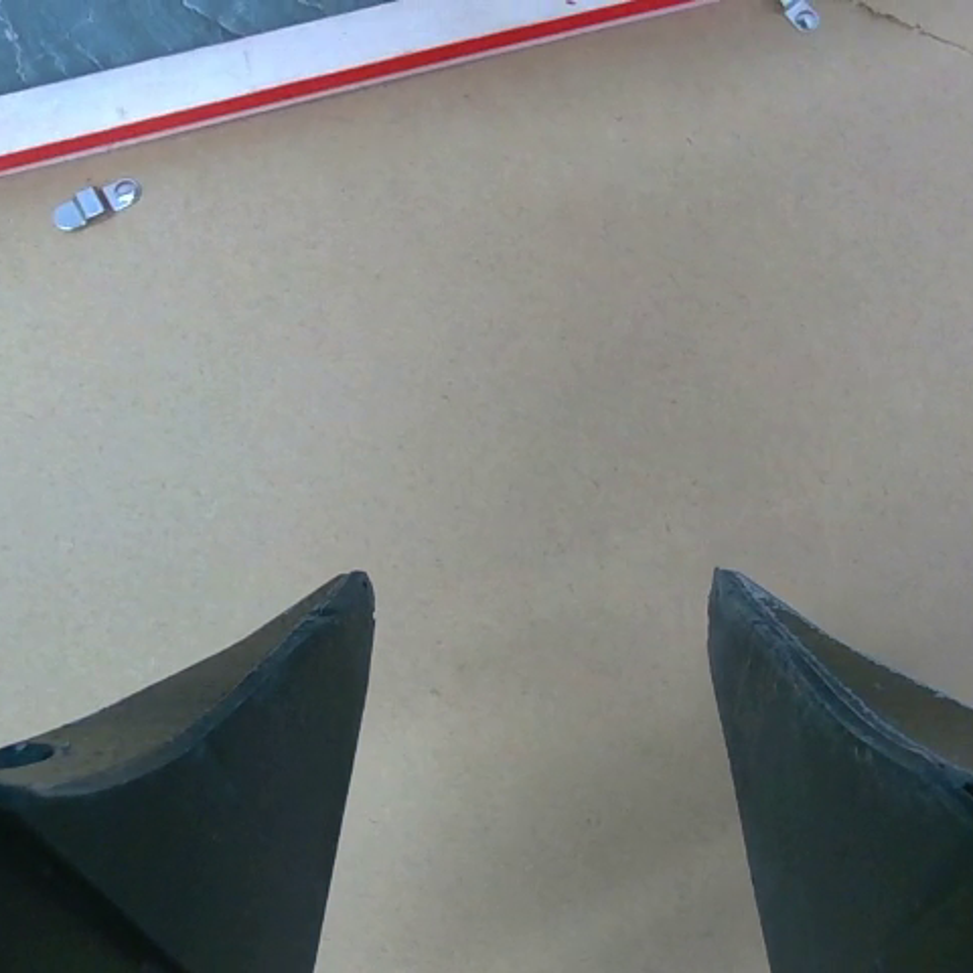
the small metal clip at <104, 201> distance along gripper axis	12cm
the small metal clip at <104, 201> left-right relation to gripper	Left
